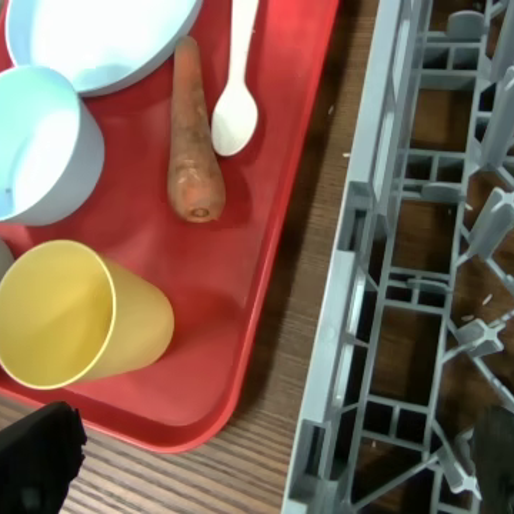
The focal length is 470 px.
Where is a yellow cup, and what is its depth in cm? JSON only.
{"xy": [83, 319], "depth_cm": 29.3}
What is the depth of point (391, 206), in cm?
25.0
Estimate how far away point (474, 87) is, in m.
0.28
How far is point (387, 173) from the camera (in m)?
0.23
